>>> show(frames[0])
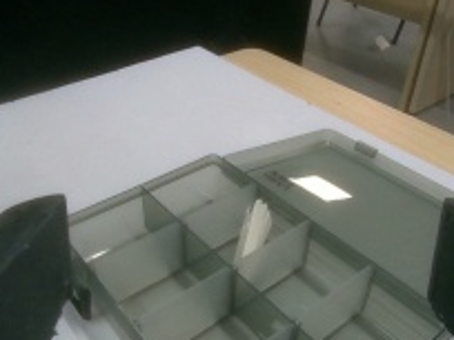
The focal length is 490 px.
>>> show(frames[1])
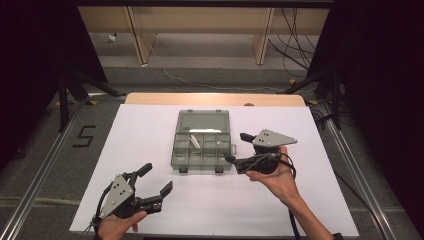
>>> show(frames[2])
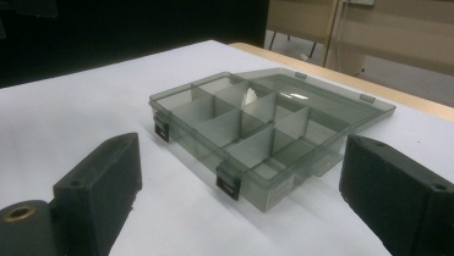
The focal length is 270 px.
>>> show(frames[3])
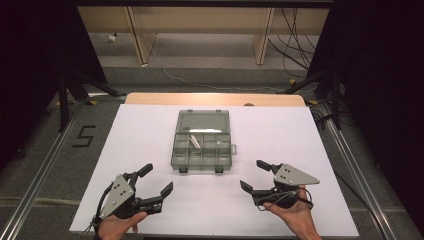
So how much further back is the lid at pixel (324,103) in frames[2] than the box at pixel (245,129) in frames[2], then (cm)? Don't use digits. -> nine centimetres
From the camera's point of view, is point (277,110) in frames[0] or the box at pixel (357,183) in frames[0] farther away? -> point (277,110) in frames[0]
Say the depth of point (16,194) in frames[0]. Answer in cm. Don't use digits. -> thirty-eight centimetres
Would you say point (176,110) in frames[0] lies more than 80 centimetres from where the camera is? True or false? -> false
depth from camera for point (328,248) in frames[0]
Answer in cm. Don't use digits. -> thirty centimetres
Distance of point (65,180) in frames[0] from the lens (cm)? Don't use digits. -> forty centimetres
